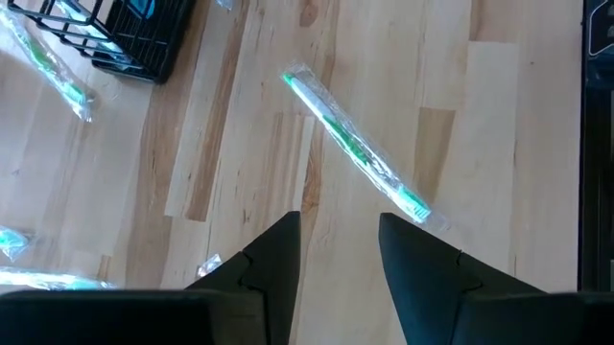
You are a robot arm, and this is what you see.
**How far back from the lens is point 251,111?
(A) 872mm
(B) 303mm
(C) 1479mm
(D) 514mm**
(B) 303mm

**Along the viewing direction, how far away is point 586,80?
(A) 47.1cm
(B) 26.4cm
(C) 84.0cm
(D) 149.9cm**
(B) 26.4cm

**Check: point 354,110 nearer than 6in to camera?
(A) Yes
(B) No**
(B) No

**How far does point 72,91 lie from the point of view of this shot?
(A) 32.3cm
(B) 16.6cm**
(A) 32.3cm

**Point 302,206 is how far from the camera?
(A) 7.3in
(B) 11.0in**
(B) 11.0in

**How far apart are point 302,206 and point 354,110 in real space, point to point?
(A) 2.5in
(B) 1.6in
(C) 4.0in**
(C) 4.0in

